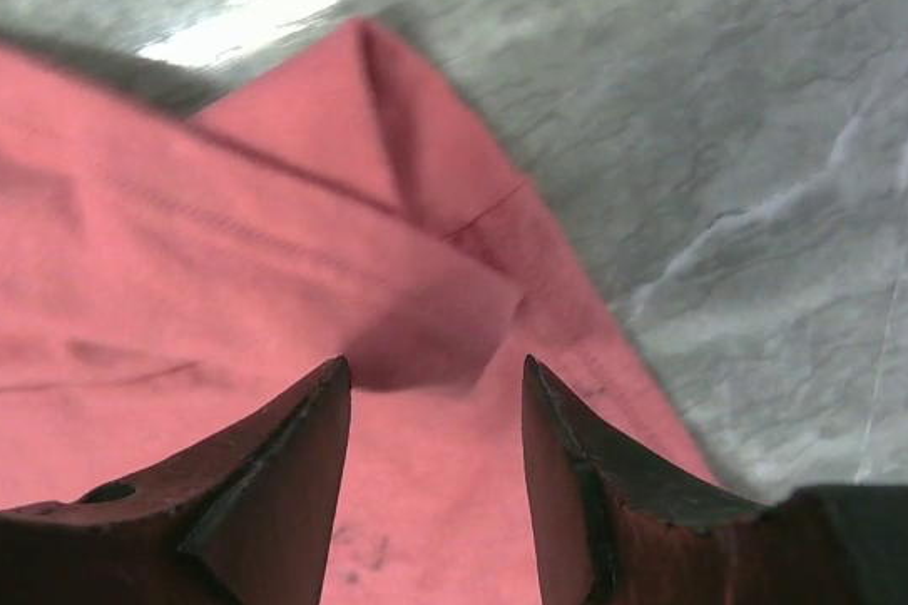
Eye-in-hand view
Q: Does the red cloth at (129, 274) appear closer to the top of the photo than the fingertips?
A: Yes.
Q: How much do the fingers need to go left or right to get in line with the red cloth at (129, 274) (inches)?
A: Relative to the jaws, the side-to-side position of the red cloth at (129, 274) is 2.9 inches left.
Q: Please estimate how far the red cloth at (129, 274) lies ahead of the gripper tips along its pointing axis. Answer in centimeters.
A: Along the tool axis, the red cloth at (129, 274) sits beyond the tool tip by 2.4 centimeters.
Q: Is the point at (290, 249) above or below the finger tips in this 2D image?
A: In the 2D image, the point at (290, 249) is above the finger tips.
